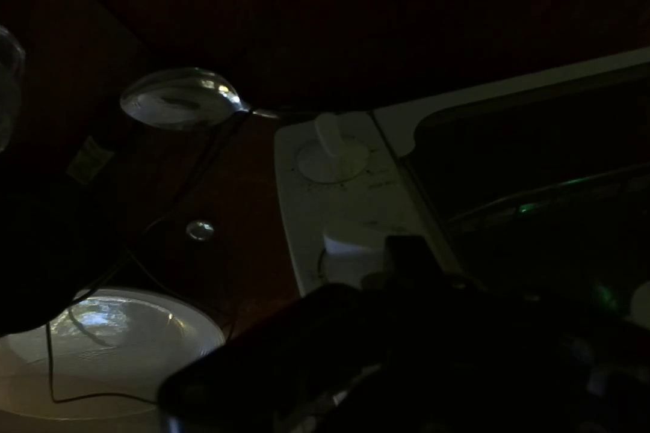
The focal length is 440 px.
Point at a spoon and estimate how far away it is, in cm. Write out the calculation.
Location: (177, 99)
Edges: (120, 102), (238, 96)
Span in pixels = sqrt((238 - 120)^2 + (102 - 96)^2) = 118 px
Actual span: about 6.4 cm
Distance from the camera = focal length * actual span / span in pixels = 440 * 6.4 / 118 = 23.9 cm
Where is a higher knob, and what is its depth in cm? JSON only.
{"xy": [346, 265], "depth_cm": 19.1}
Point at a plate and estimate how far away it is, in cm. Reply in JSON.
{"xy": [115, 385], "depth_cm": 43.9}
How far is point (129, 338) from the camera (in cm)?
41.6
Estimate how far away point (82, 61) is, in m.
0.243
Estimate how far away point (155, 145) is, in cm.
28.6
